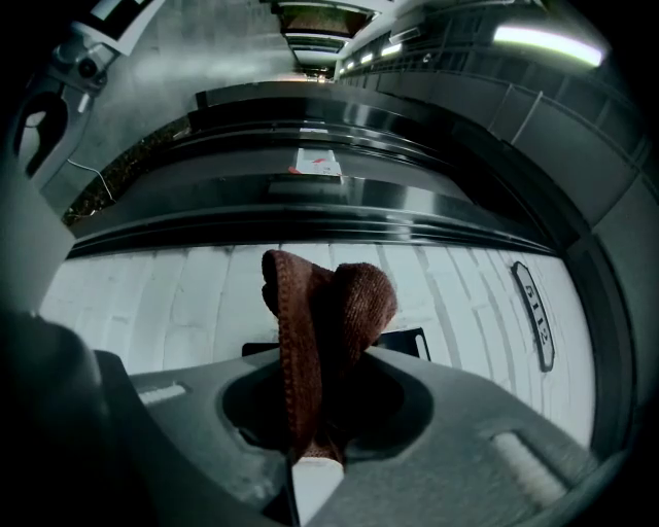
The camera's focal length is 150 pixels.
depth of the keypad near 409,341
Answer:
12.2 cm
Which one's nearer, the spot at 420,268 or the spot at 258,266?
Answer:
the spot at 258,266
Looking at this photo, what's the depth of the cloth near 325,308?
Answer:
6.7 cm
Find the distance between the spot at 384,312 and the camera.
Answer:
6.3 cm
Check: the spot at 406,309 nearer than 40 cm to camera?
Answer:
yes
